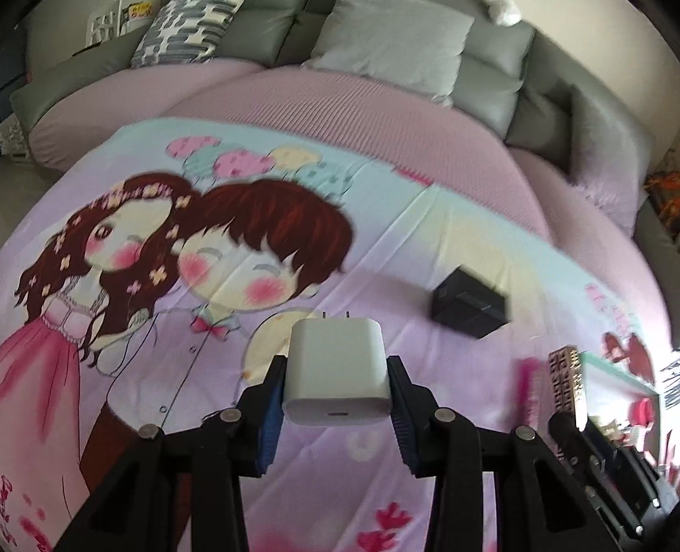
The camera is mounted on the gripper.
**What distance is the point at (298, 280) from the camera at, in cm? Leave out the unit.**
19.8

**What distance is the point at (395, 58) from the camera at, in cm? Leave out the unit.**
55.4

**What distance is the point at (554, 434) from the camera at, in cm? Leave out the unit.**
11.6

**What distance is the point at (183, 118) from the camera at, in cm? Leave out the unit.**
32.9

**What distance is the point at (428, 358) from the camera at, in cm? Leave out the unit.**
18.6

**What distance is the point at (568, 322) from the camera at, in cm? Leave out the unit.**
23.7

